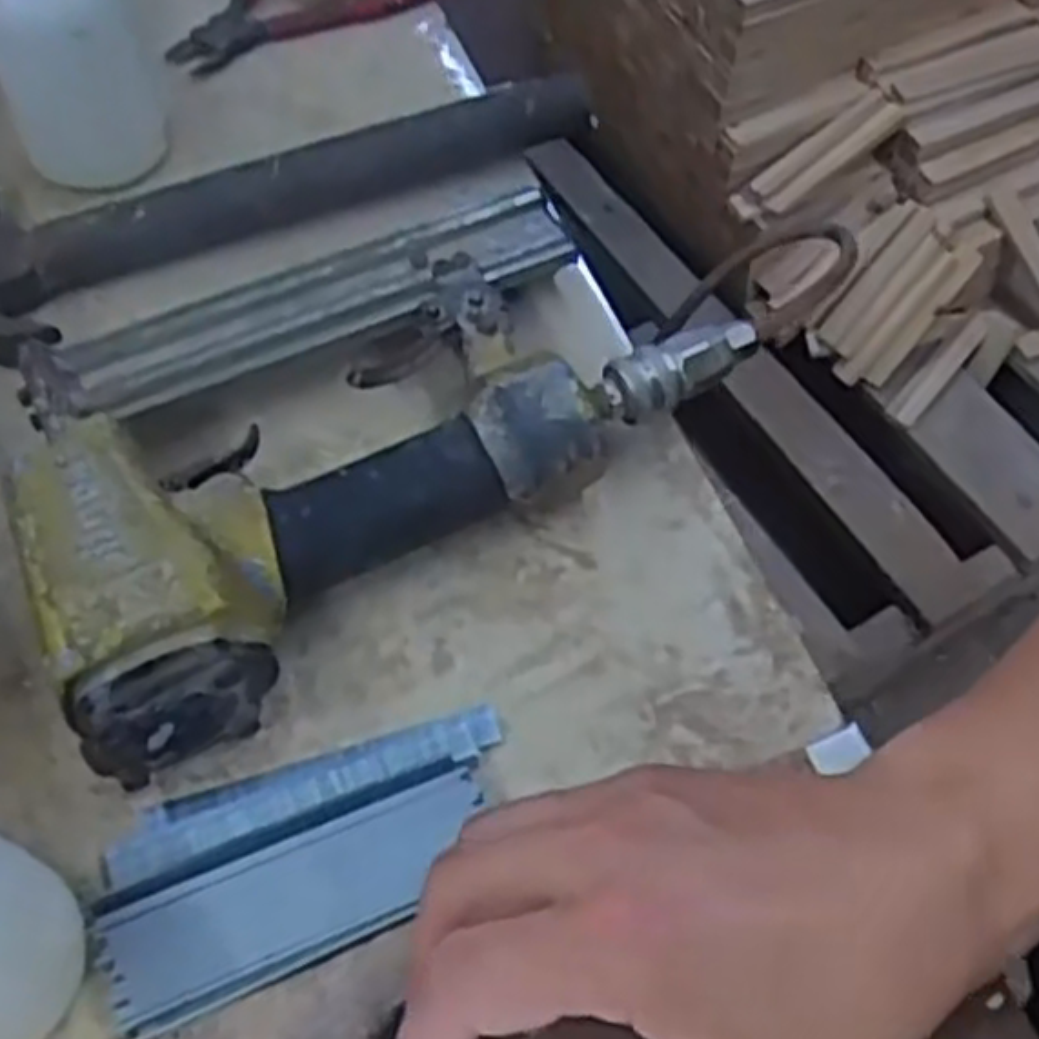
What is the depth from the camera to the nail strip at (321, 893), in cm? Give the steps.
Opposite edges: (92, 922), (502, 739)
Physical span across the line of sight: about 13.7 cm
Apparent span = sqrt((502 - 92)^2 + (922 - 739)^2) = 449 px
Focal length: about 1280 px
Depth = focal length * physical span / apparent span = 1280 * 13.7 / 449 = 39.1 cm
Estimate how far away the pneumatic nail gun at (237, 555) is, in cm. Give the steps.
Opposite edges: (133, 790), (748, 325)
Physical span across the line of sight: about 28.0 cm
Apparent span = sqrt((748 - 133)^2 + (790 - 325)^2) = 771 px
Depth = focal length * physical span / apparent span = 1280 * 28.0 / 771 = 46.5 cm
